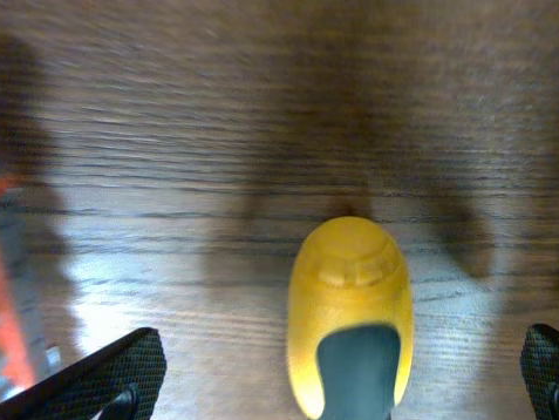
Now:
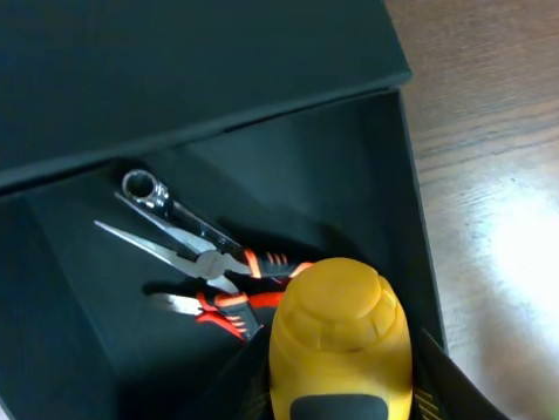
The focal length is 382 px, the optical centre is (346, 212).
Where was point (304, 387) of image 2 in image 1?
moved
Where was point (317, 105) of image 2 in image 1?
out of view
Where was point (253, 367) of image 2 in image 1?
on the gripper
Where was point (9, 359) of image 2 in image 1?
out of view
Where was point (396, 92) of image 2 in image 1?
out of view
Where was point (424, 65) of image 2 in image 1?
out of view
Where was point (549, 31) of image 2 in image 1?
out of view
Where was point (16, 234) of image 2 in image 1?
out of view
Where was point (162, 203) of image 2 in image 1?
out of view
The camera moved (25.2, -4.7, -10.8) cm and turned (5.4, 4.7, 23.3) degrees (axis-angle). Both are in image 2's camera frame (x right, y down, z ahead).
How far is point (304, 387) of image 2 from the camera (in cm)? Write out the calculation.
Match in image 1: it moved, so can't triangulate
Estimated depth ≈ 7.2 cm
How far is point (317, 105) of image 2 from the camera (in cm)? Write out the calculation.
Match in image 1: out of view, so can't triangulate
Estimated depth ≈ 14.9 cm
